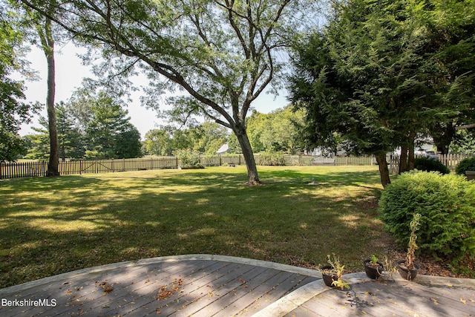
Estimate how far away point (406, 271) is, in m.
2.479
